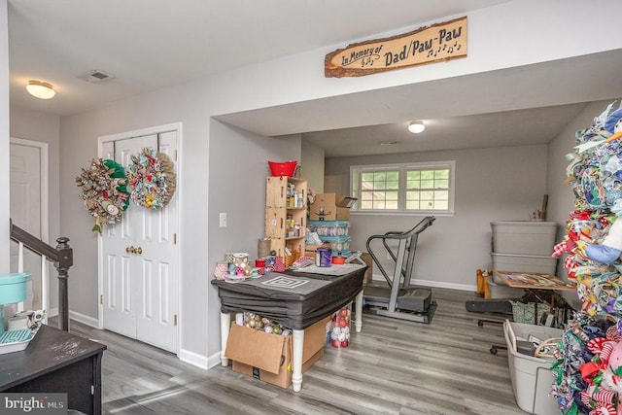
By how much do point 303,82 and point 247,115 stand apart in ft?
2.01

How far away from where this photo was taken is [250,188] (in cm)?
311

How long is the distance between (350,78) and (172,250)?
2.18m

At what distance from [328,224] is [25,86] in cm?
335

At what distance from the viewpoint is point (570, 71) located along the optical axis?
170 cm

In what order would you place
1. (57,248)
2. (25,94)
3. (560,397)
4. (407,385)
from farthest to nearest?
(25,94) → (407,385) → (57,248) → (560,397)

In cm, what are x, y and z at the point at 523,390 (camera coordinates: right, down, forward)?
(149, 128, 220)

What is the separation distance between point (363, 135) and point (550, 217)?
3.01 m

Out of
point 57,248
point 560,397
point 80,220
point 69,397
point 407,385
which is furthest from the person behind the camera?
point 80,220

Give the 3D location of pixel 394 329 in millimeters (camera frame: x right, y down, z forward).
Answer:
(973, 1434, 3670)

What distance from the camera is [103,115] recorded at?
3.45 meters

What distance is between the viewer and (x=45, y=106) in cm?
352

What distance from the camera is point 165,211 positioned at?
2982 mm

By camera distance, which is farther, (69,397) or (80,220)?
(80,220)

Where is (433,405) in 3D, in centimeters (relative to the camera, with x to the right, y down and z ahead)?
(88, 142, 224)

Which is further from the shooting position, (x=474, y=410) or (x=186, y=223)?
(x=186, y=223)

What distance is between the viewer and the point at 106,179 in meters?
3.06

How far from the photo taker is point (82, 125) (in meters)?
3.68

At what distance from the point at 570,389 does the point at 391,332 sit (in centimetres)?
210

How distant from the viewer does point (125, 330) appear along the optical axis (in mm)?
3316

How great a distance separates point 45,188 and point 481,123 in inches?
215

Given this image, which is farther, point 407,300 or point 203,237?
point 407,300

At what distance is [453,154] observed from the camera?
5.70 meters
